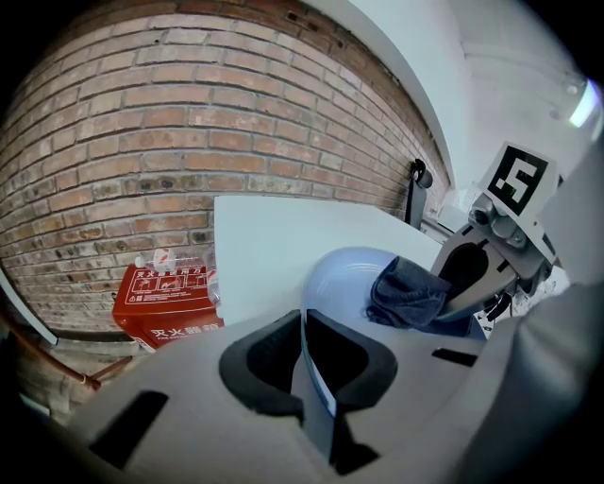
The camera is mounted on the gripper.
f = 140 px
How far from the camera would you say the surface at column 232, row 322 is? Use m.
I'd estimate 0.122 meters.

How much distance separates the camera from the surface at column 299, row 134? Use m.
0.400 meters or so.

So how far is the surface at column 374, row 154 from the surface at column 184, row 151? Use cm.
My estimate is 76.4 centimeters.

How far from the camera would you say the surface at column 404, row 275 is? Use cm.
Looks like 13.6 centimeters.

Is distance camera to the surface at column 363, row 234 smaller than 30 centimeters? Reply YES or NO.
NO

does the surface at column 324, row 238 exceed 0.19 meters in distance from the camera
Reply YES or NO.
YES

